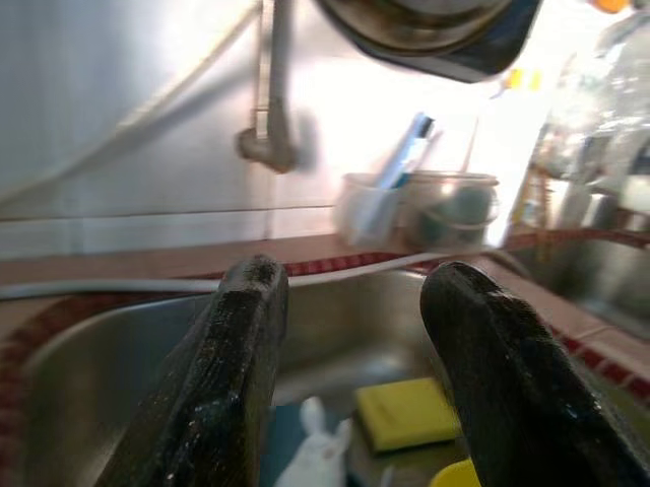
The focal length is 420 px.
The depth of the sponge near 406,411 is 44 centimeters.
The distance between the camera and point 173,229 comes out to 42 centimeters.
For point 488,176 versus point 124,33, the deeper object is point 488,176.
The distance of point 125,118 from the sponge near 406,411 is about 40 centimeters.
Judging by eye, point 184,260 is 40 centimeters from the camera.
The range from the camera to point 174,52 is 36 centimeters.
The segment joining point 184,260 and point 488,176 has a length of 39 centimeters.
In camera coordinates, point 125,118 has a depth of 35 centimeters.
